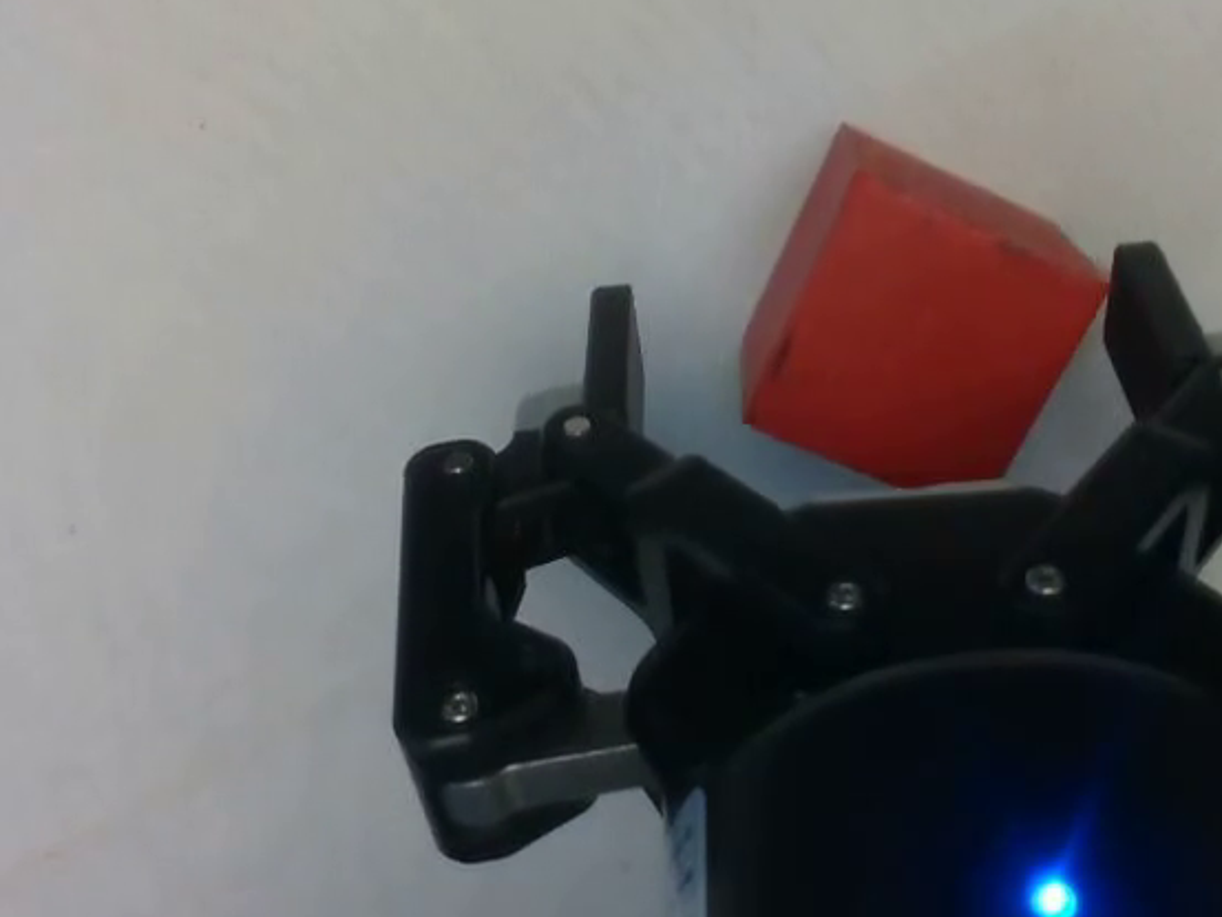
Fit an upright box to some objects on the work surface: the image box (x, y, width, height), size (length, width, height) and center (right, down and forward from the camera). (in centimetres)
1. red cube: [742, 126, 365, 360], [5.0, 4.8, 6.0], [5.5, -3.0, 25.2] cm

